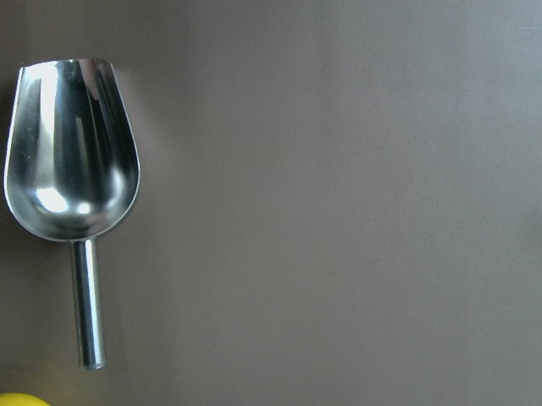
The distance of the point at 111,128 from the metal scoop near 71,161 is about 0.041 m.
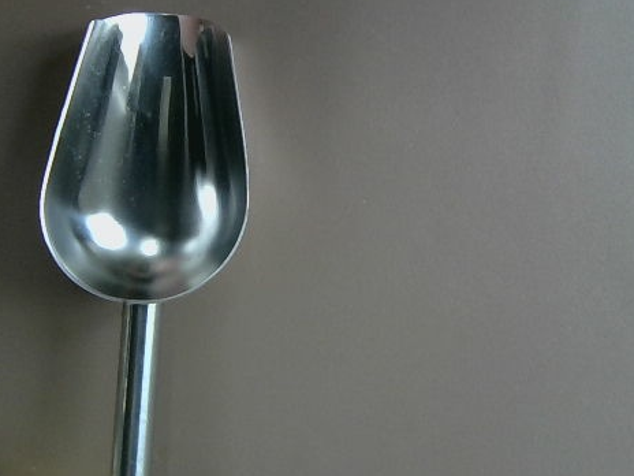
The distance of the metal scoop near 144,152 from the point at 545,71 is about 0.218 m.
